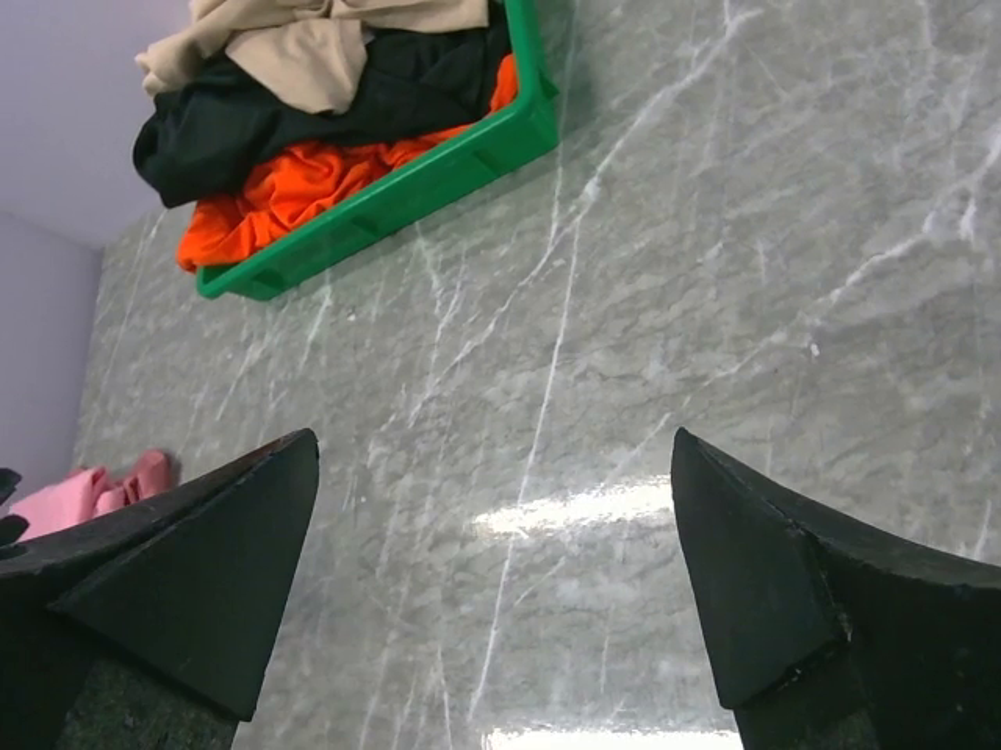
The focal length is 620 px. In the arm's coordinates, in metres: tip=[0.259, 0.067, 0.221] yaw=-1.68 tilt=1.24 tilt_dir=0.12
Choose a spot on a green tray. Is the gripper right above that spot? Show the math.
Green tray: at (516, 133)
Spot straight below the gripper: (737, 505)
Gap right in the picture ≈ -0.111 m
Gap up in the picture ≈ 0.252 m
Picture right, in the arm's axes = (cos(yaw), sin(yaw)) = (cos(-1.68), sin(-1.68)) = (-0.109, -0.994)
Picture up, in the arm's axes = (-sin(yaw), cos(yaw)) = (0.994, -0.109)
Move = gap right * picture right + gap up * picture up = -0.111 * (-0.109, -0.994) + 0.252 * (0.994, -0.109) = (0.263, 0.083) m
Target = tip + move = (0.259, 0.067) + (0.263, 0.083) = (0.522, 0.150) m
Length of the move = sqrt(0.263^2 + 0.083^2) = 0.276 m
Lined up (within 0.02 m)? 0.276 >= 0.02, so no
